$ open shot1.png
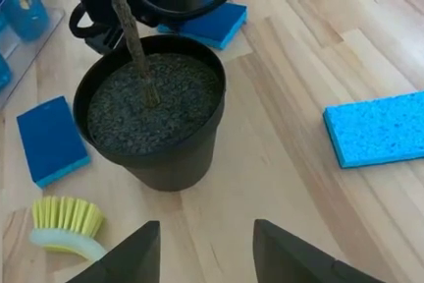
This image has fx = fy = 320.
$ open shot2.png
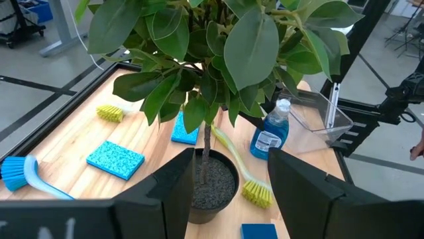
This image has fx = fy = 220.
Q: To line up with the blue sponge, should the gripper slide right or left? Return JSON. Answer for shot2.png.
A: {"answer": "left"}
